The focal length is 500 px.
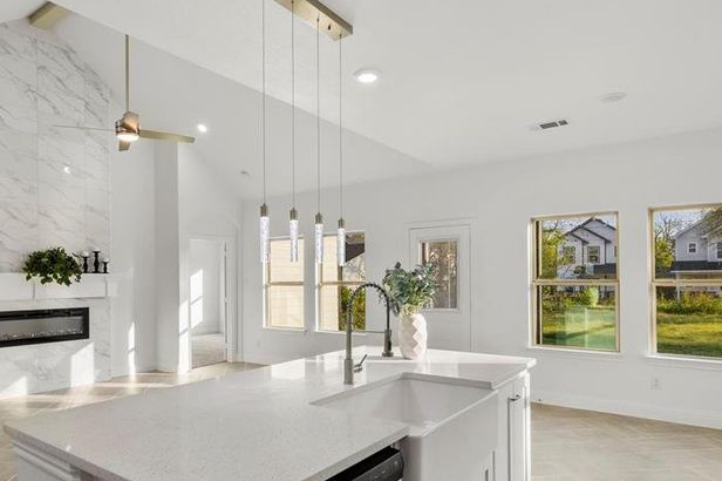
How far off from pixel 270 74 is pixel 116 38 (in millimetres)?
3481

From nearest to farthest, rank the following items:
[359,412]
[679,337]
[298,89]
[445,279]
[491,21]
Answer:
[359,412]
[491,21]
[298,89]
[679,337]
[445,279]

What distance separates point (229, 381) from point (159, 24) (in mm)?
1799

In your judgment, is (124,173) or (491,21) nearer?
(491,21)

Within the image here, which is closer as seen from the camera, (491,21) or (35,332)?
(491,21)

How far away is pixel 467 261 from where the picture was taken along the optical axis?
5.90 m

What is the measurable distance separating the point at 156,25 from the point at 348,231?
4.62 m

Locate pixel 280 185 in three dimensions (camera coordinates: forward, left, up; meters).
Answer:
(7.26, 1.19, 0.79)

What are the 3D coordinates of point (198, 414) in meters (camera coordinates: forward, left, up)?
(1.73, 0.59, -0.63)

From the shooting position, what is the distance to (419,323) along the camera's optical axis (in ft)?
9.80

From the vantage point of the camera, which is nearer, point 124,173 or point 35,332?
point 35,332

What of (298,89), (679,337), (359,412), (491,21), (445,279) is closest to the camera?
(359,412)

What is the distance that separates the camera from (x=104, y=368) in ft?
20.3

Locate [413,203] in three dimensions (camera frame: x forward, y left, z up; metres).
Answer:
(6.36, -0.63, 0.45)

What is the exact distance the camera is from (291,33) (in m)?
2.69

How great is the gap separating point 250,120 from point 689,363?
17.1ft

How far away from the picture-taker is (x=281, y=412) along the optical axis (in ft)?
5.79

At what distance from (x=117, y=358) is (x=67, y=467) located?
579 cm

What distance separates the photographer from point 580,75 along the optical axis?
3465 millimetres

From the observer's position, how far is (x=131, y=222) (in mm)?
6767

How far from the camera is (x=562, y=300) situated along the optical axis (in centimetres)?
542

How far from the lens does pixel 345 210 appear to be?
6.92m

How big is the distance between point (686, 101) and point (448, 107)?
1.76 metres
